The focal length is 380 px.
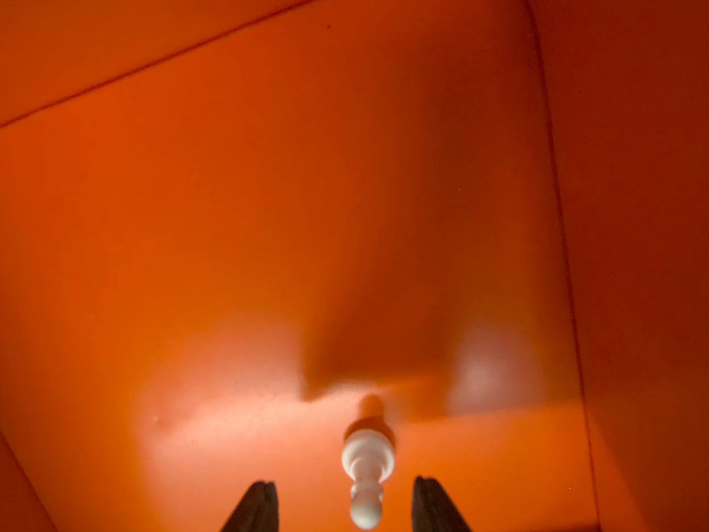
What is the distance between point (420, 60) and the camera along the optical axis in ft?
0.293

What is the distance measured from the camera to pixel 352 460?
0.109m

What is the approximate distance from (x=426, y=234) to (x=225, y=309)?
0.059 m

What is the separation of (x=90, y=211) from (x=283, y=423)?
79 mm

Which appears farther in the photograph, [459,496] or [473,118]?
[459,496]

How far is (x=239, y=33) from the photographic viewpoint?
91 millimetres

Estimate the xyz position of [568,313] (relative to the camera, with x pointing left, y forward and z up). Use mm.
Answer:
(-56, 101, -12)

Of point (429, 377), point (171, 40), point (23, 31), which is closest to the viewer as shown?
point (23, 31)

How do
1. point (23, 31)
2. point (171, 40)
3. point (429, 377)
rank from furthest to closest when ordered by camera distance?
point (429, 377), point (171, 40), point (23, 31)

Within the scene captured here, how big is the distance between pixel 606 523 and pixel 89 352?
16.1cm

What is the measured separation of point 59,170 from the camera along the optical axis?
0.332 ft

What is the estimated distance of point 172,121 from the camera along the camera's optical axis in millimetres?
96

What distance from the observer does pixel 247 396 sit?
0.115 meters

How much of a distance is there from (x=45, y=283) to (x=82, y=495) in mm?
73

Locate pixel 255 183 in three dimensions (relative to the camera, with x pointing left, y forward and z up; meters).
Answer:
(0.026, 0.099, 0.020)

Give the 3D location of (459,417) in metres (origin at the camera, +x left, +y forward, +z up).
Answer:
(-0.031, 0.111, -0.042)

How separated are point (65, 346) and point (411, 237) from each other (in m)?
0.109

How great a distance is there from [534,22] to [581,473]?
11.3 cm

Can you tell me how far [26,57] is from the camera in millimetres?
72

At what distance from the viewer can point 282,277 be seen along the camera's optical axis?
10.5 cm

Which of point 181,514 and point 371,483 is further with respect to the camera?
point 181,514

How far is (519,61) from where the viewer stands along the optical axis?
0.088 meters

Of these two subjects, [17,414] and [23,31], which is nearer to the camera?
[23,31]
